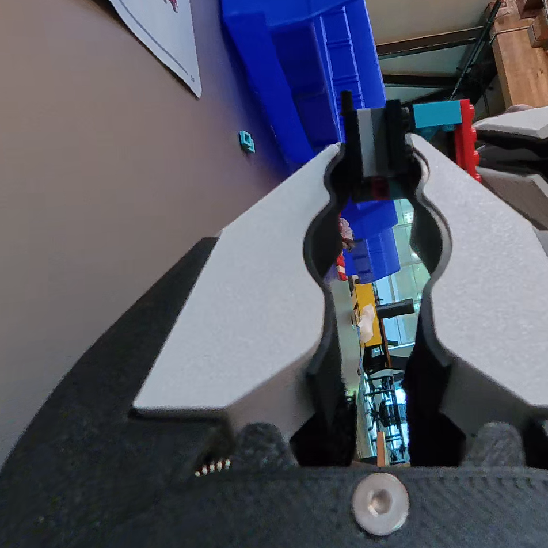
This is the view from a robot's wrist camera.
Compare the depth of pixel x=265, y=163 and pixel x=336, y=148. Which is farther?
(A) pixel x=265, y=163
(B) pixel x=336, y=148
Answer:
A
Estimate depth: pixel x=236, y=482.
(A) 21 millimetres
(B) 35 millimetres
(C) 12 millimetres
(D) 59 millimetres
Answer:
D
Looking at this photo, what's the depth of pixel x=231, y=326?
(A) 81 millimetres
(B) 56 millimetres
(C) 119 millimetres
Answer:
A
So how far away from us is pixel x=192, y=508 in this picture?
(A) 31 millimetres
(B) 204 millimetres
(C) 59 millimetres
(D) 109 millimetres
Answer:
C
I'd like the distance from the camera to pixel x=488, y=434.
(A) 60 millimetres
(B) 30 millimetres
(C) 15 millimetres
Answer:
A
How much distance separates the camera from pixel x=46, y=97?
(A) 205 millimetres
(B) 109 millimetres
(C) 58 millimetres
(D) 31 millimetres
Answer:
B
